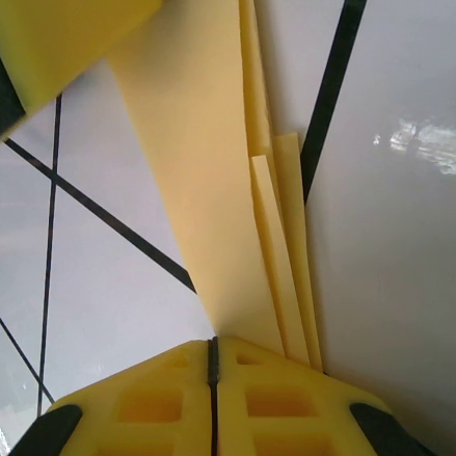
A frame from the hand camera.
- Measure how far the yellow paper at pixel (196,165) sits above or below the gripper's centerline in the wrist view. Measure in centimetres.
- 4.0 cm up
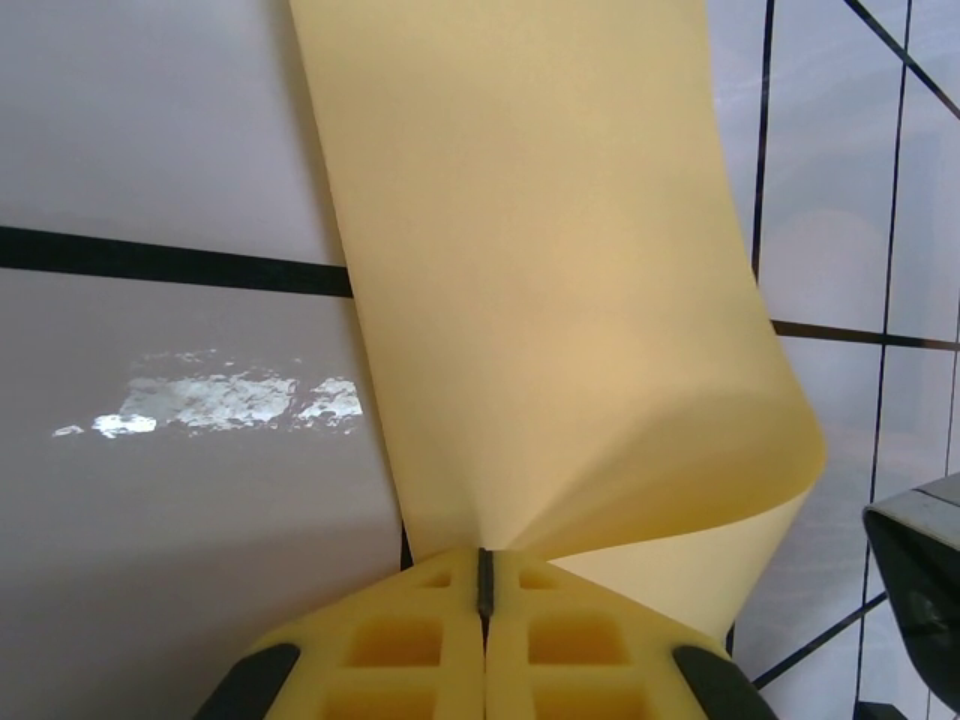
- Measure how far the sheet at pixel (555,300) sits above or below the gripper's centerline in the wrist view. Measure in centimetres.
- 3.6 cm up
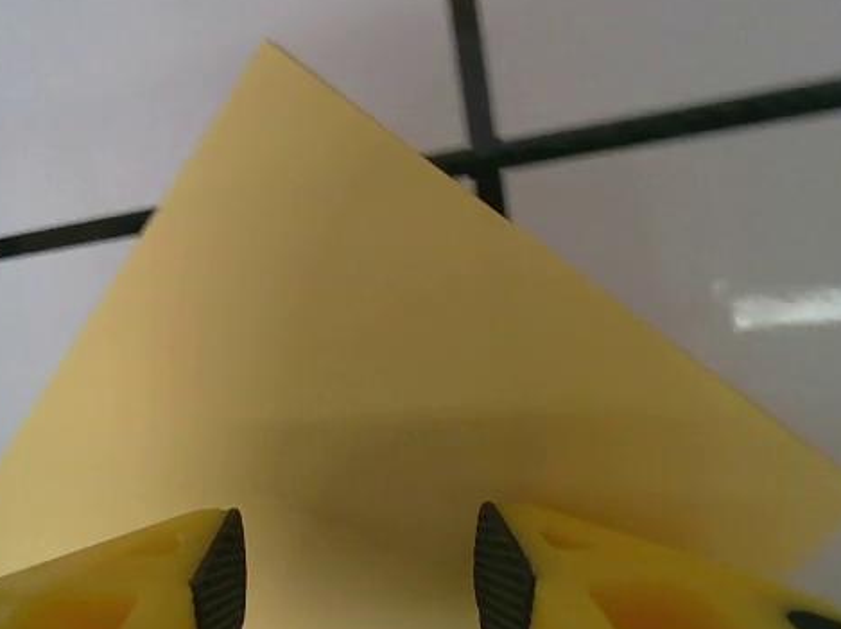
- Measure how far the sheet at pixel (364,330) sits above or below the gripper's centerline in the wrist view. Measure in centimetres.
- 2.2 cm up
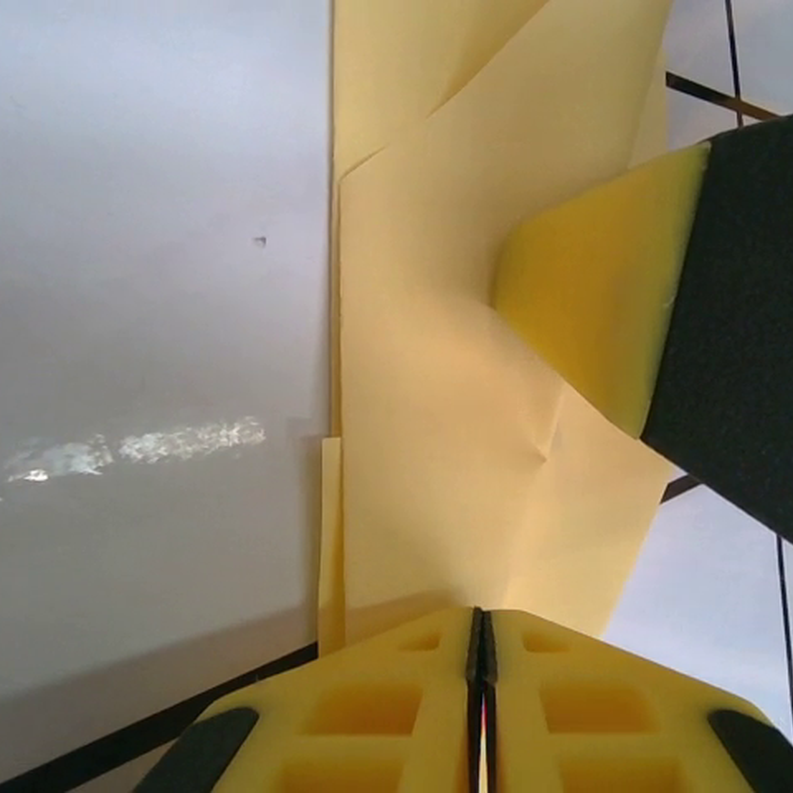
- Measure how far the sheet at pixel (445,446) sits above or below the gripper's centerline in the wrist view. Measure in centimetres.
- 1.8 cm up
